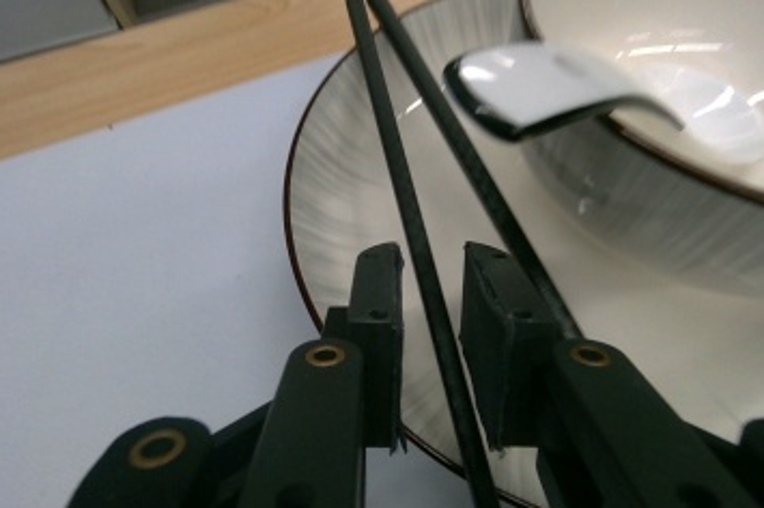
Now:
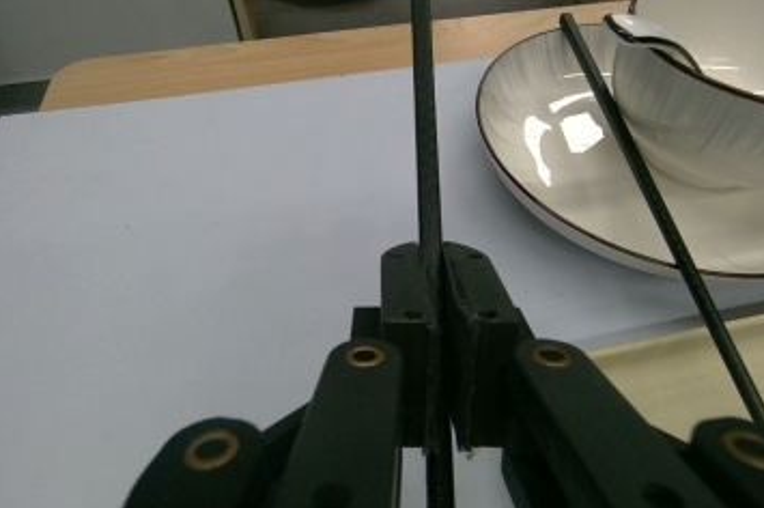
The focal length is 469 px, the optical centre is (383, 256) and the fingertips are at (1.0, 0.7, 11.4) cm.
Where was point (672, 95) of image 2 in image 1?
[612, 163]
